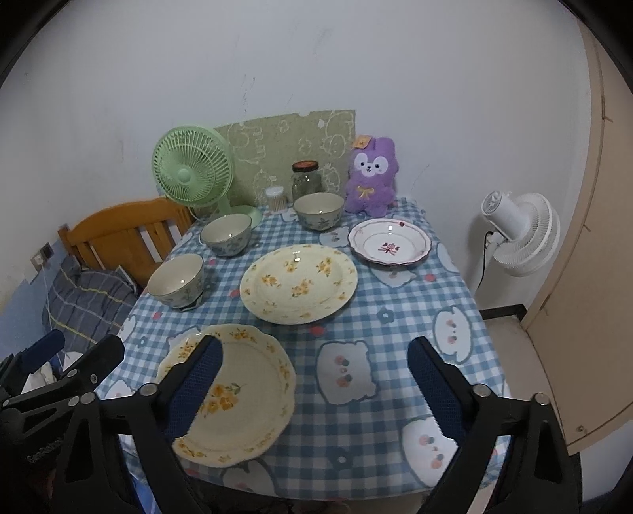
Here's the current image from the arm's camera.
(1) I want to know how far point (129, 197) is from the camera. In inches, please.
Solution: Point (129, 197) sits about 27.8 inches away.
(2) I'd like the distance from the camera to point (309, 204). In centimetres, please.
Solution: 60.9 centimetres.
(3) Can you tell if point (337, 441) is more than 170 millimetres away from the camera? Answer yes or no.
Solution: yes
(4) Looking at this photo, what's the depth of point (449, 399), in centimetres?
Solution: About 6.9 centimetres.
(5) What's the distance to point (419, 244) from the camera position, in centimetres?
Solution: The depth is 48.5 centimetres.
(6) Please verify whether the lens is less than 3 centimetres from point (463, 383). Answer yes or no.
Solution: no
